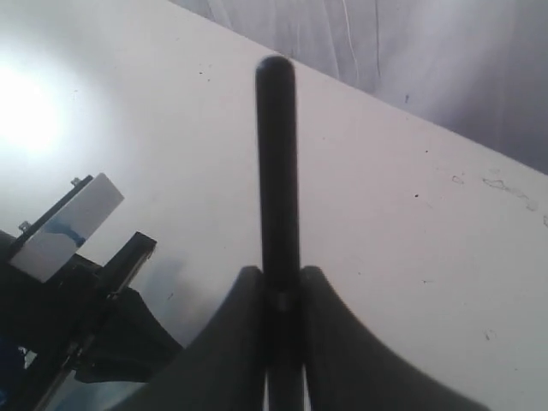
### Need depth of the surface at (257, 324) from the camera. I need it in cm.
Looks like 9.3 centimeters.

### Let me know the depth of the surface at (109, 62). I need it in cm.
Roughly 60.8 centimeters from the viewpoint.

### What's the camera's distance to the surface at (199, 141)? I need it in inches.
Estimated at 18.0 inches.

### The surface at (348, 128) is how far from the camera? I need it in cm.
Roughly 41.1 centimeters from the viewpoint.

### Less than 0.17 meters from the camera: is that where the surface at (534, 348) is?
no

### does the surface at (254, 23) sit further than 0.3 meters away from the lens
yes

